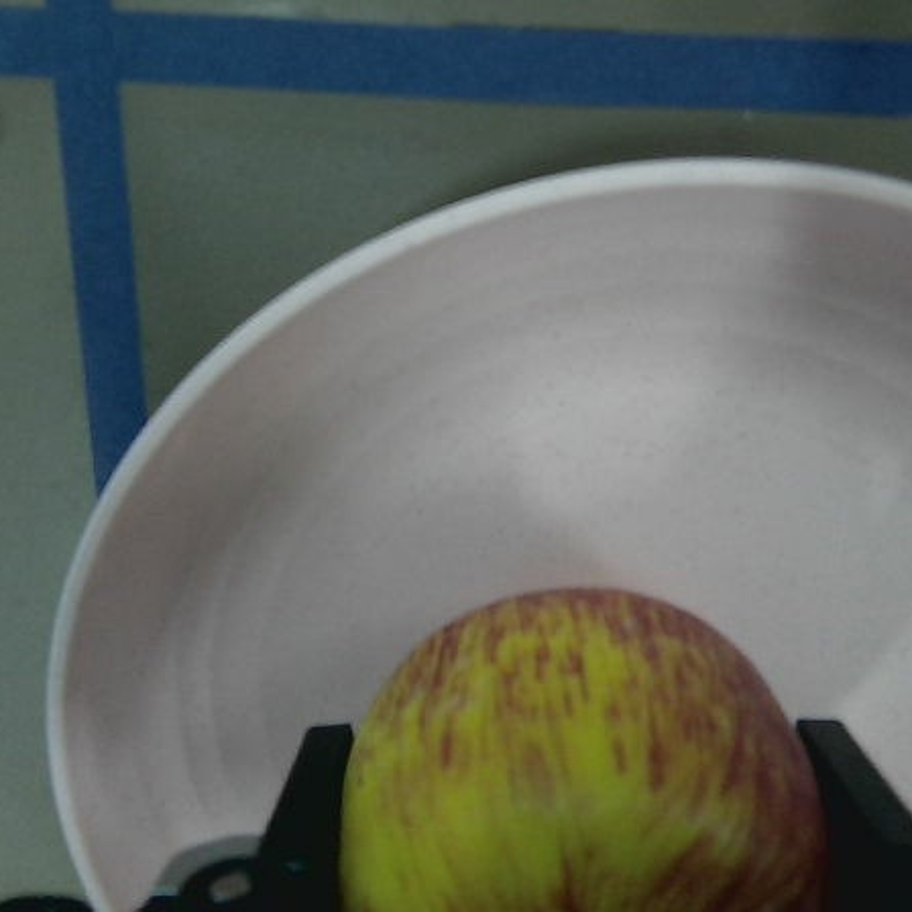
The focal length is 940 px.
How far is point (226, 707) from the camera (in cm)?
17.3
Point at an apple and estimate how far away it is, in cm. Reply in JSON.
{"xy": [575, 750], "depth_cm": 12.1}
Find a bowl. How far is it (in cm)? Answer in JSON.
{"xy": [819, 408], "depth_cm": 15.3}
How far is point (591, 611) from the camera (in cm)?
14.6
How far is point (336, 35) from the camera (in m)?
0.141
